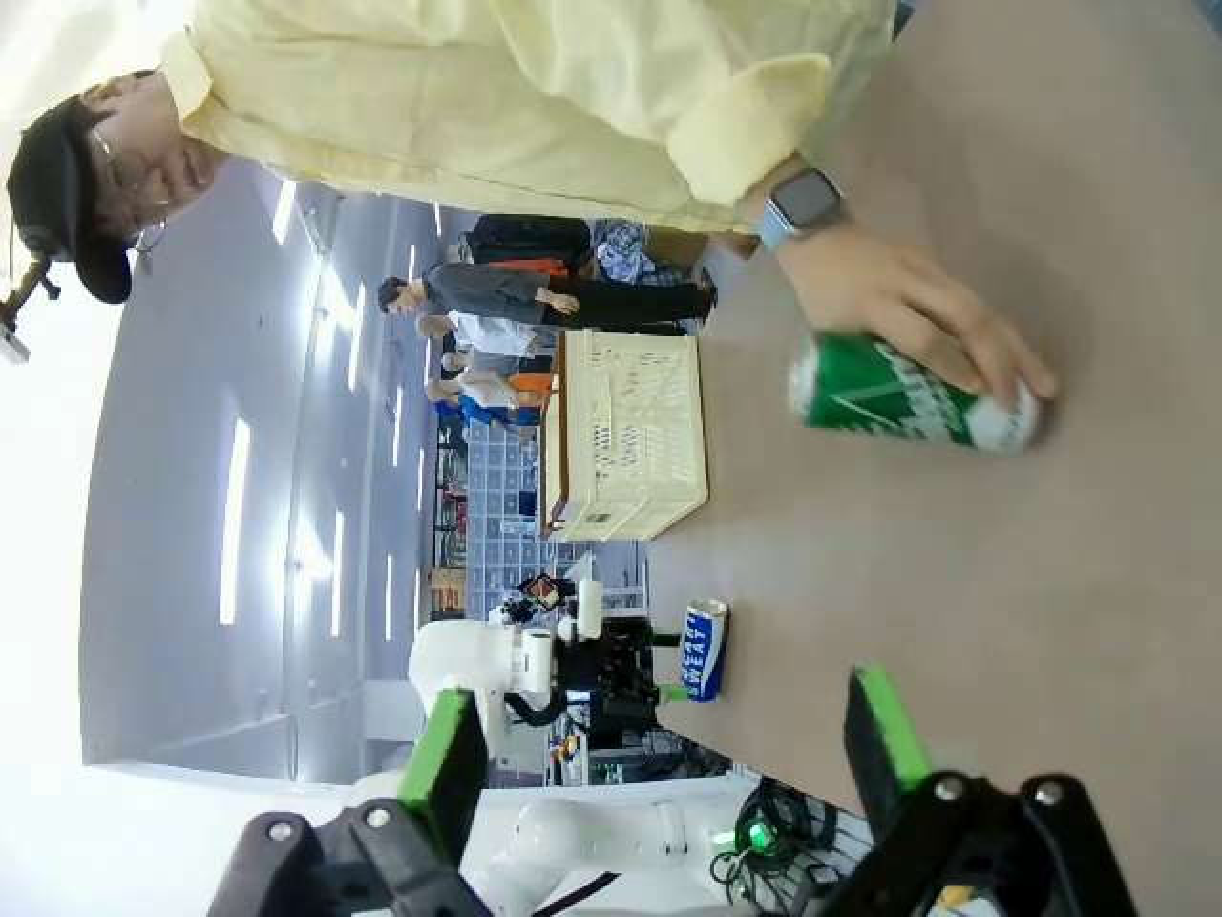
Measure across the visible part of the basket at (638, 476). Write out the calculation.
True size ≈ 19.0 cm
Edges: (567, 435), (703, 443)
Size in pixels = √((703 − 567)² + (443 − 435)²) = 136 px
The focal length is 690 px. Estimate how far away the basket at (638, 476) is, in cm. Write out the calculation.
Depth = focal length × true size ÷ size in pixels = 690 × 19.0 ÷ 136 = 96.4 cm
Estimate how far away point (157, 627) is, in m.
2.560
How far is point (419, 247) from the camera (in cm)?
521.6
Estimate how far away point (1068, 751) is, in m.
0.312
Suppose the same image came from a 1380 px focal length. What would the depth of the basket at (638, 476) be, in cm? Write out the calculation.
Depth = focal length × true size ÷ size in pixels = 1380 × 19.0 ÷ 136 = 192.8 cm
